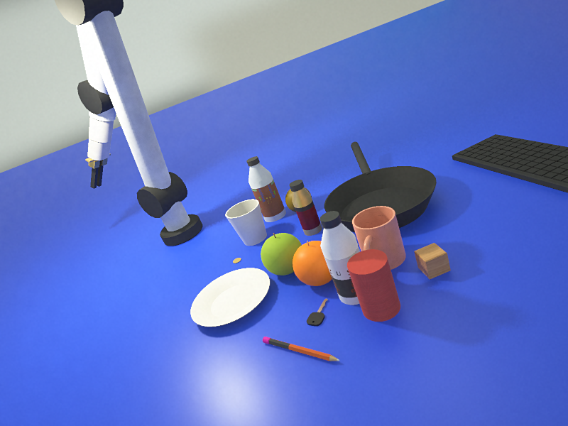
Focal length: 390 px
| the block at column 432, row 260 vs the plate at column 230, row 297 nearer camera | The block |
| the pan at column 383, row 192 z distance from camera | 36 inches |
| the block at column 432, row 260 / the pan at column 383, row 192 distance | 13 inches |
